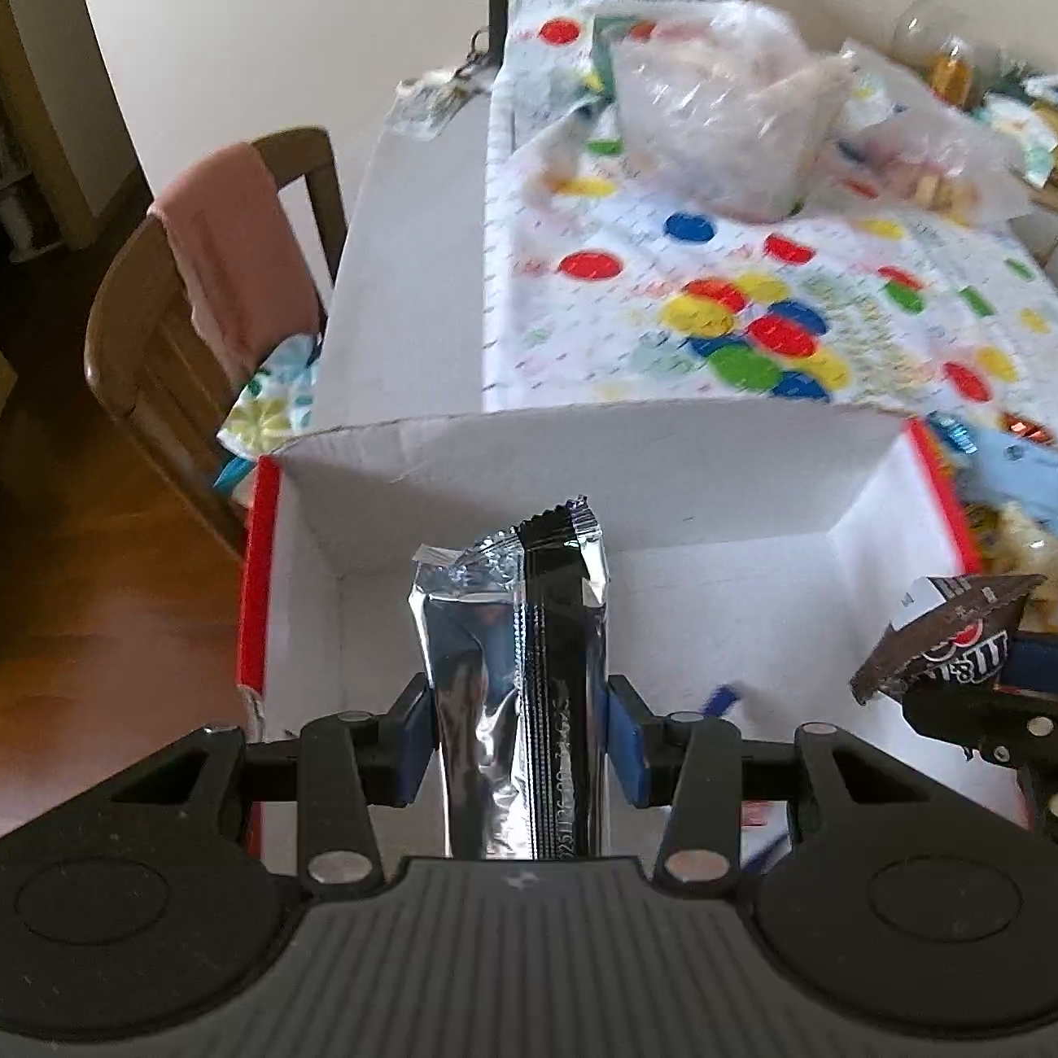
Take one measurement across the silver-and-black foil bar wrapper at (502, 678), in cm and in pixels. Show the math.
Physical size ≈ 3.9 cm
Opposite edges: (426, 678), (606, 678)
Apparent size = 606 − 426 = 180 px
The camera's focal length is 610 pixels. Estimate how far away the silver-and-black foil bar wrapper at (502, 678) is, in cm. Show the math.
Distance from the camera = focal length × physical size / apparent size = 610 × 3.9 / 180 = 13.2 cm
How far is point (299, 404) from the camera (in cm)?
61.4
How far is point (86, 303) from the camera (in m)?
1.600
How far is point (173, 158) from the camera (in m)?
0.752
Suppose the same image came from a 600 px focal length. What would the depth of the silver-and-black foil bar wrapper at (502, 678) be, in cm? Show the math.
Distance from the camera = focal length × physical size / apparent size = 600 × 3.9 / 180 = 13.0 cm
